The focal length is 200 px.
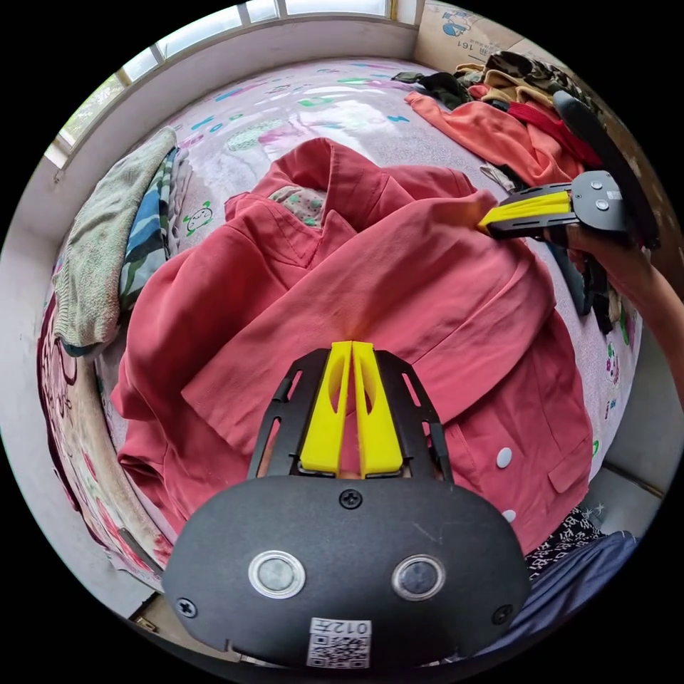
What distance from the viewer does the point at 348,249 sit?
15.9 centimetres

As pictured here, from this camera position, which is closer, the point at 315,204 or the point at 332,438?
the point at 332,438

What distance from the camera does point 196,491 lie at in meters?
0.148

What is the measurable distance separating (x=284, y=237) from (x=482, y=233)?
209 millimetres

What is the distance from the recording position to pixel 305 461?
0.203 ft

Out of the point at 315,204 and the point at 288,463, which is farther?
the point at 315,204

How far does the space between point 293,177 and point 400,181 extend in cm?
12.6

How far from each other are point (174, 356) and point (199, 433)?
79mm

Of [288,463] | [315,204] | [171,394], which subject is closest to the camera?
[288,463]

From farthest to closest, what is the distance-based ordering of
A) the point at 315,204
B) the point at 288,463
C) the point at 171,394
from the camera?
the point at 315,204, the point at 171,394, the point at 288,463

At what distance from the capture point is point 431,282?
170 millimetres

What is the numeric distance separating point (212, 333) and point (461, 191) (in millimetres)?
308

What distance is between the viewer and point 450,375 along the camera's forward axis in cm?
16.4

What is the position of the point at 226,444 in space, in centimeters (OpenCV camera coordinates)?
(-11.1, 9.1, 15.7)

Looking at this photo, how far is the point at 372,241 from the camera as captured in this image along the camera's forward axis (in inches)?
6.10

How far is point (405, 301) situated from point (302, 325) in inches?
3.58

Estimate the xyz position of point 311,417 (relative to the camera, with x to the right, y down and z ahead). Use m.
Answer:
(-0.014, 0.029, 0.078)

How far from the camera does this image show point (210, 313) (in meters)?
0.141

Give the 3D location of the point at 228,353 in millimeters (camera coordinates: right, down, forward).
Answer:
(-99, 5, 155)

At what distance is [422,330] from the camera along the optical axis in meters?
0.165

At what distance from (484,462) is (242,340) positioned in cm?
27.1

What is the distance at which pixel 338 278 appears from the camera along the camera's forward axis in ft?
0.526

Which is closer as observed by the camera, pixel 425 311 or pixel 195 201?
pixel 425 311
